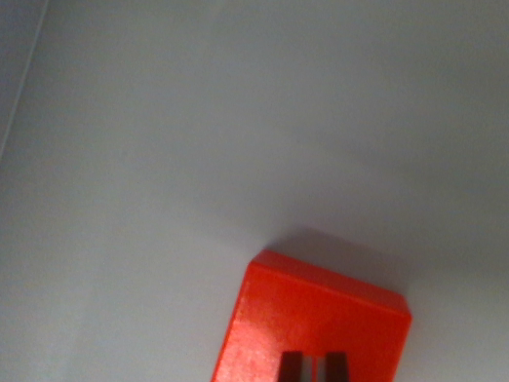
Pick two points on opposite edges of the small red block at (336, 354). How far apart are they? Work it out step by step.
Actual size ≈ 4.4 cm
Edge pixels: (230, 321), (394, 373)
Size in pixels = √((394 − 230)² + (373 − 321)²) = 172 px
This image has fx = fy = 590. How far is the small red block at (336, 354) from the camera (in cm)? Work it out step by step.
Distance from the camera = focal length × actual size / size in pixels = 590 × 4.4 / 172 = 15.1 cm
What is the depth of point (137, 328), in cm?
17.7
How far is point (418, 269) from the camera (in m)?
0.17
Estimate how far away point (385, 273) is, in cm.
17.2
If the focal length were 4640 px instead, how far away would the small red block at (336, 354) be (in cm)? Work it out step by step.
Distance from the camera = focal length × actual size / size in pixels = 4640 × 4.4 / 172 = 118.7 cm
